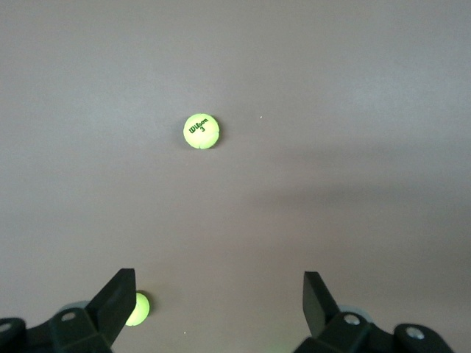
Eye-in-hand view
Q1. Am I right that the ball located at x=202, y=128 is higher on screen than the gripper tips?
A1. Yes.

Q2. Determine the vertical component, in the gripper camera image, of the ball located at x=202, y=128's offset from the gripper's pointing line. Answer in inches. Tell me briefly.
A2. Should be 4.9 inches up.

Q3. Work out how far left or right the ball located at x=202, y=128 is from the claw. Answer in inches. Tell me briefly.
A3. For the ball located at x=202, y=128: 2.3 inches left.

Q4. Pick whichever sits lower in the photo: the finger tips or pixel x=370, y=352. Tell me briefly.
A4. In the photo, pixel x=370, y=352 appears lower than the finger tips.

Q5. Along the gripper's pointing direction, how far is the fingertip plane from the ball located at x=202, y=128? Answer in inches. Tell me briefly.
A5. Around 15.0 inches forward.

